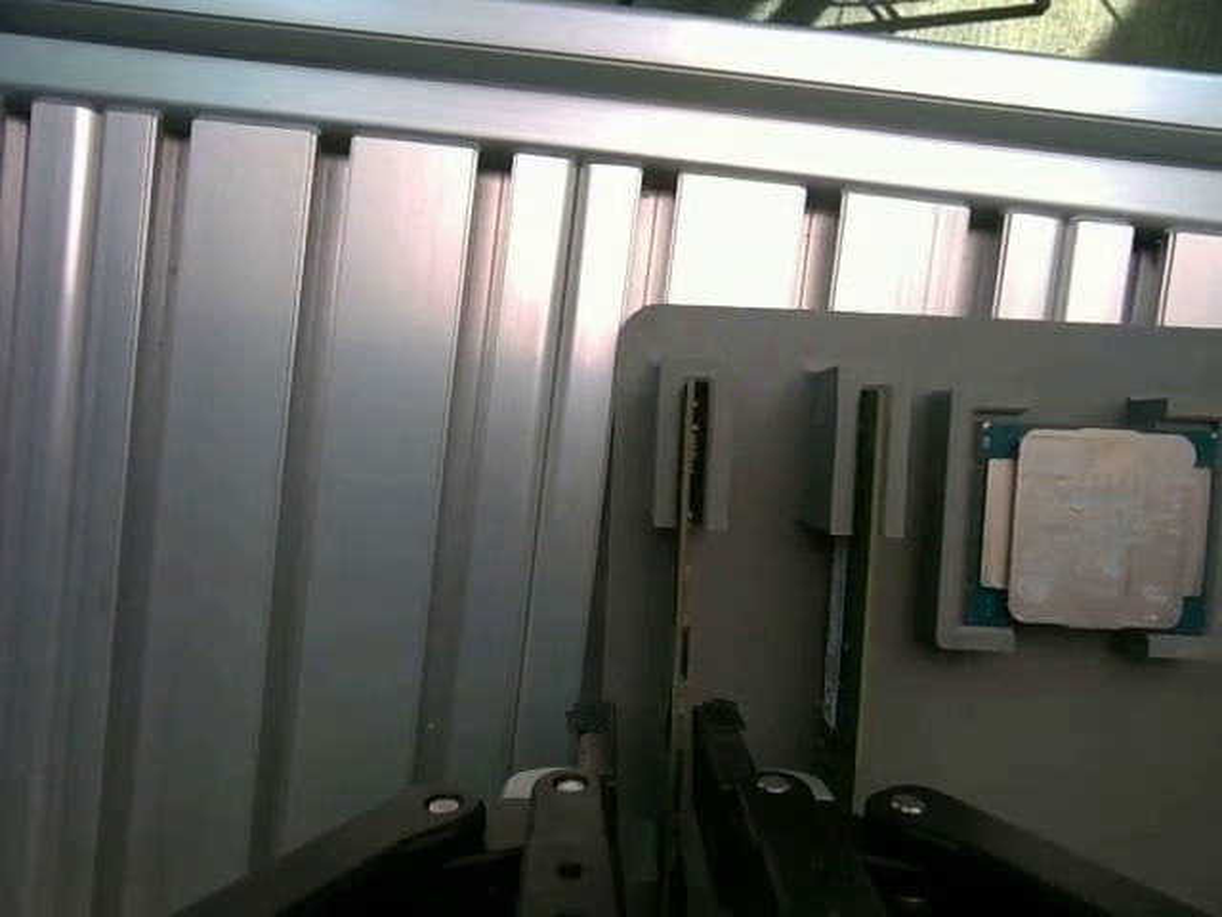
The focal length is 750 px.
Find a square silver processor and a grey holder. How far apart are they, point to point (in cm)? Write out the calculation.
Square silver processor: pixel (1100, 526), depth ~ 16.2 cm
Grey holder: pixel (764, 383), depth ~ 17.5 cm
Offset across the image ~ 7.8 cm
Depth offset = 17.5 - 16.2 = 1.3 cm
Total distance = sqrt(offset across the image**2 + depth offset**2) = sqrt(7.8**2 + 1.3**2) = 7.9 cm
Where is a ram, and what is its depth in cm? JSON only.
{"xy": [684, 572], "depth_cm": 15.9}
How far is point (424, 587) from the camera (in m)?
0.18
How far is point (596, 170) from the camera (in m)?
0.18
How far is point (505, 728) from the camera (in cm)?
18.5
